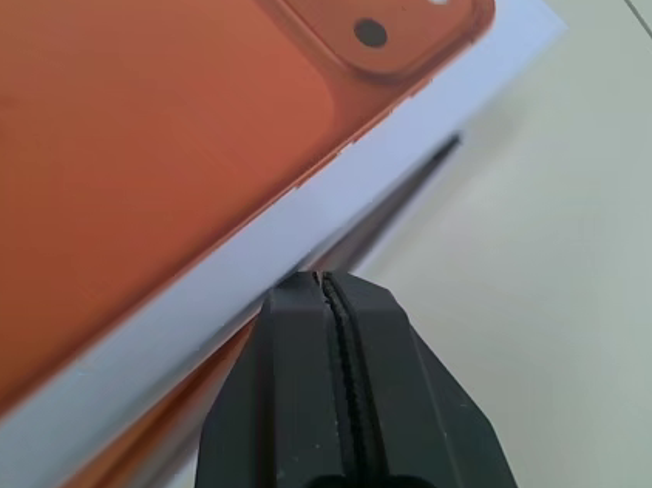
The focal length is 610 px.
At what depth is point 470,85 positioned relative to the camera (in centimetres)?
12.3

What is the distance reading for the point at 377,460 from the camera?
0.06 metres

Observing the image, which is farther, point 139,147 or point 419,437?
point 139,147

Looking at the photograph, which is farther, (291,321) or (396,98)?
(396,98)

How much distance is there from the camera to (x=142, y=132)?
95 millimetres

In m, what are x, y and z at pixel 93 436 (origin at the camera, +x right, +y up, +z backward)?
(-0.032, -0.026, -0.080)

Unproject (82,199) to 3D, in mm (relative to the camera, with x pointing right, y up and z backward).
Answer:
(-36, 7, -88)

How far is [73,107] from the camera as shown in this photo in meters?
0.09

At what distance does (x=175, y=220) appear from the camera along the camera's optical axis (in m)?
0.09

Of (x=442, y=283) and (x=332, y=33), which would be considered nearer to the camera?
(x=332, y=33)

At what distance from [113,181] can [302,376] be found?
1.75 inches

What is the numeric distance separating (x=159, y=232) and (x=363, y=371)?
0.128ft

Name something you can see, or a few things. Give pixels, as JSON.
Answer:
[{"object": "orange slab", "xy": [107, 457]}]

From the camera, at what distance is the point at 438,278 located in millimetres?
165

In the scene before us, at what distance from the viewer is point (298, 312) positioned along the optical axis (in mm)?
79

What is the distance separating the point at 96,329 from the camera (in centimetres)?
8.3
